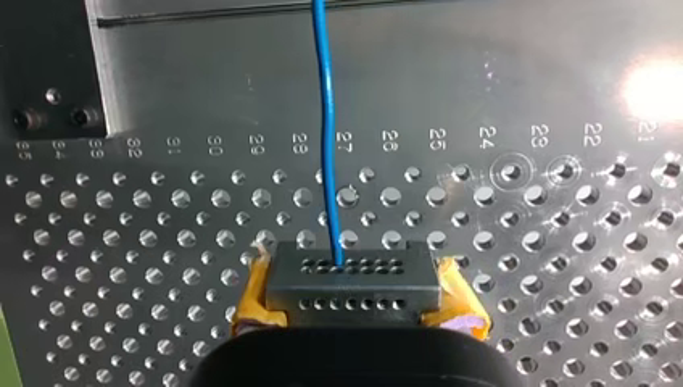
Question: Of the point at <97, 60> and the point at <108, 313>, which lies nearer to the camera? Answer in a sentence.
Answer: Out of the point at <97, 60> and the point at <108, 313>, closest to the camera is the point at <97, 60>.

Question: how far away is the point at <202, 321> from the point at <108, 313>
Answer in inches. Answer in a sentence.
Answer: Measured in 3D, the distance from the point at <108, 313> to the point at <202, 321> is 2.1 inches.

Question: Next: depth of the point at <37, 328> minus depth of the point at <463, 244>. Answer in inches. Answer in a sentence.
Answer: In this image, the point at <37, 328> is behind the point at <463, 244> by roughly 2.1 inches.

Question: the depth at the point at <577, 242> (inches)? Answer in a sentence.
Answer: The distance between the camera and the point at <577, 242> comes out to 8.1 inches.

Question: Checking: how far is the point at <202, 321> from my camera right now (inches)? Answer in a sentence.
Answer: In camera coordinates, the point at <202, 321> has a depth of 9.8 inches.

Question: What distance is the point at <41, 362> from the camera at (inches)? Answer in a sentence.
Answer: From where the picture was taken, the point at <41, 362> is about 10.7 inches away.

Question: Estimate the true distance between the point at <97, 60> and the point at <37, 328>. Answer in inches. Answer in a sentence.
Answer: From the point at <97, 60> to the point at <37, 328> it is 6.0 inches.

